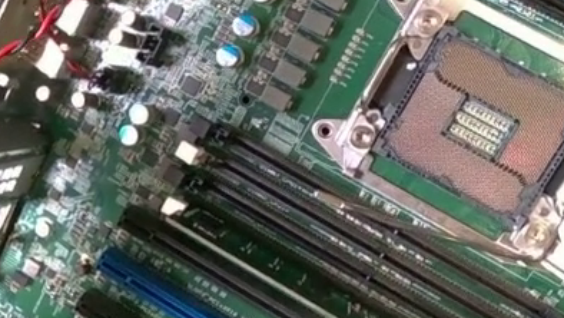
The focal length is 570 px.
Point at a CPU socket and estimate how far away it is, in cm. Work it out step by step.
Pixel: (531, 152)
Opposite edges: (433, 228), (545, 33)
Span in pixels = sqrt((545 - 433)^2 + (228 - 33)^2) = 225 px
Actual span ≈ 7.9 cm
Depth = focal length * actual span / span in pixels = 570 * 7.9 / 225 = 20.0 cm
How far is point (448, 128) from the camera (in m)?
0.203
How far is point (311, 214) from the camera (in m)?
0.212
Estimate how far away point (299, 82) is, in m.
0.206
